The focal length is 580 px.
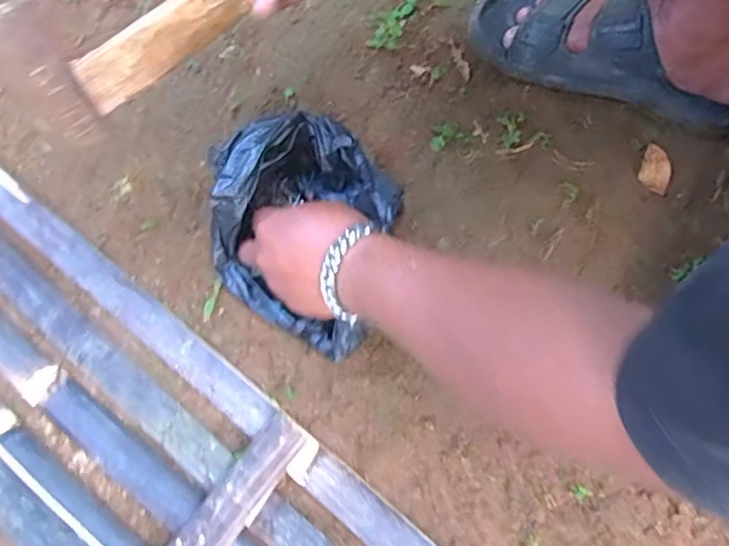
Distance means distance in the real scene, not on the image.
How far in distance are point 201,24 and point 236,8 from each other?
0.026 metres

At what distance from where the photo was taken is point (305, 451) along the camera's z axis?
46.9 centimetres

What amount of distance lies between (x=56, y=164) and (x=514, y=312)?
0.479 metres

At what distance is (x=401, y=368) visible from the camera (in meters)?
0.503

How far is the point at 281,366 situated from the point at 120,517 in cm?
17.3

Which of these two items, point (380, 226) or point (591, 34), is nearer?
point (380, 226)

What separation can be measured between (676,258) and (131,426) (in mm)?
500

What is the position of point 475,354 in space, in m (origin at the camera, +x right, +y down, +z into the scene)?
(0.059, 0.044, 0.308)

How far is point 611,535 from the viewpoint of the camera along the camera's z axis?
1.511 ft

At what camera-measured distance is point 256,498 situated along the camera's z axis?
45.2 centimetres

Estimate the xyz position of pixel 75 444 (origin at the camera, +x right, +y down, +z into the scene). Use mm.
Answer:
(-241, 144, 484)

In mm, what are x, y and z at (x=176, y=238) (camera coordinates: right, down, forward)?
(-174, -32, 537)

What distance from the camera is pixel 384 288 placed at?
0.371m

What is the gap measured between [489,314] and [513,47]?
363 mm

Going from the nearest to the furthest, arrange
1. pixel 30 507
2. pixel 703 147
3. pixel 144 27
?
1. pixel 144 27
2. pixel 30 507
3. pixel 703 147

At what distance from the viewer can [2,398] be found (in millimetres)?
492

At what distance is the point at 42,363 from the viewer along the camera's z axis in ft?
1.627

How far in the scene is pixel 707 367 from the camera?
0.191 meters

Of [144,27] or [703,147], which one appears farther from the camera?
[703,147]

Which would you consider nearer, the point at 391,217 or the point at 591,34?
the point at 391,217

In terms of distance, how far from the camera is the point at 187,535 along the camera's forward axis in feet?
1.453

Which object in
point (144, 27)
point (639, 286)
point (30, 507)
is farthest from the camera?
point (639, 286)

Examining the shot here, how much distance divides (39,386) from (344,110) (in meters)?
0.374
